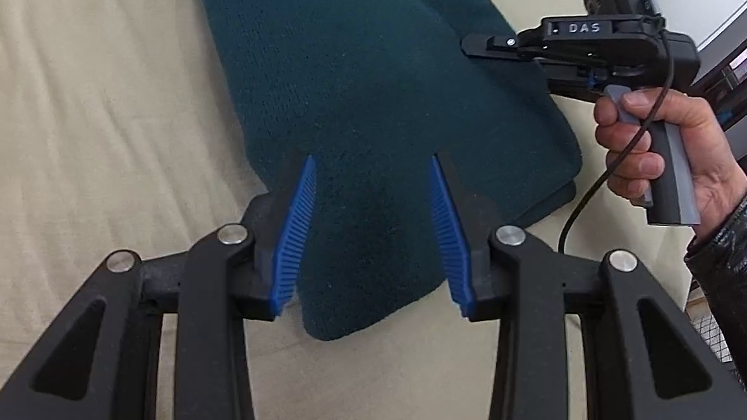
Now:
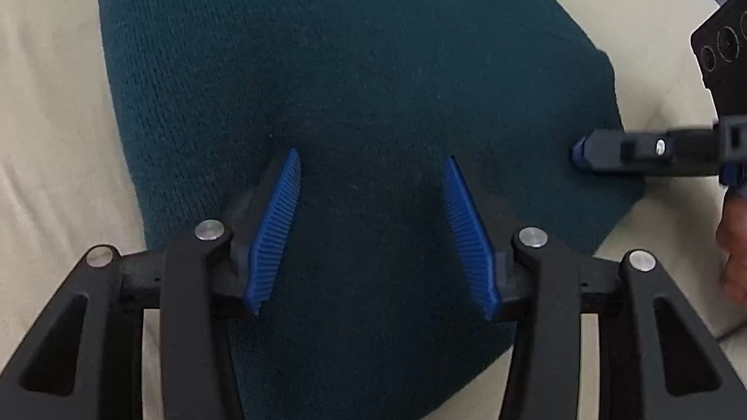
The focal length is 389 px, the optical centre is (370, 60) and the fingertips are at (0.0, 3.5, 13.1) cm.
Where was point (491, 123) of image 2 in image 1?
[466, 127]
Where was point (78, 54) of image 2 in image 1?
[169, 19]
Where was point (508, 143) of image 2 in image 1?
[476, 143]
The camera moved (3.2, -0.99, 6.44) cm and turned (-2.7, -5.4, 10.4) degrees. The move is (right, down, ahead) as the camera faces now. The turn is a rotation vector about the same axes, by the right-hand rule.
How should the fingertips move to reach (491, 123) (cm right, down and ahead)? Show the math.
In image 1: (466, 127)
Lens distortion: small
Without the rotation = (466, 127) rotated by (2.7, 5.4, -10.4) degrees = (514, 88)
Parallax in y = 88 − 123 = -35 px
Pixels from centre = 88 − 60 = 28 px
Depth = (focal length × move down − pixels from centre × move ahead) ÷ parallax = (389 × (-0.99) − 28 × 6.44) ÷ (-35) = (-385.11 − 180.32) ÷ (-35) = -565.43 ÷ (-35) = 16.2 cm
Right of the camera ≈ 5.2 cm
Down from the camera ≈ 2.7 cm
From the fingertips = (right, down, depth) − fingertips = (5.2, 2.7, 16.2) − (0.0, 3.5, 13.1) = (5.2, -0.8, 3.1) cm
Between the fingers? no
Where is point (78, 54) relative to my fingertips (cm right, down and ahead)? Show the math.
In image 1: (169, 19)
Lens distortion: too large to triangulate
Depth ≈ 13.1 cm
Right of the camera ≈ -12.4 cm
Down from the camera ≈ -0.3 cm
From the fingertips = (right, down, depth) − fingertips = (-12.4, -0.3, 13.1) − (0.0, 3.5, 13.1) = (-12.4, -3.8, 0.0) cm
Between the fingers? no
